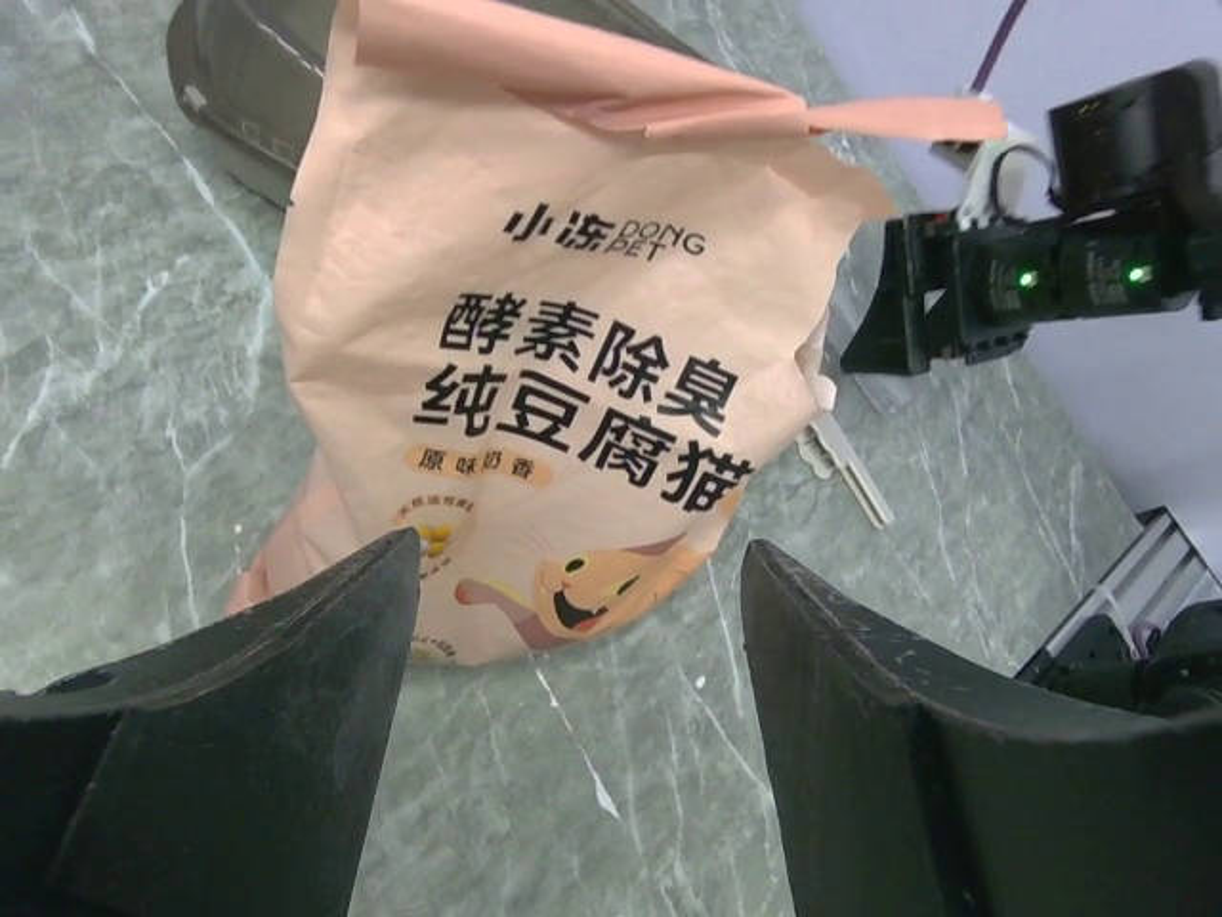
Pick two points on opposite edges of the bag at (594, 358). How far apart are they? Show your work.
True span ~ 17.6 cm
Endpoints: (275, 292), (827, 406)
Apparent span = sqrt((827 - 275)**2 + (406 - 292)**2) = 564 px
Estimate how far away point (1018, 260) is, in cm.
43.2
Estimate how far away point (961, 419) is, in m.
0.641
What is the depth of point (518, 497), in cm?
27.5
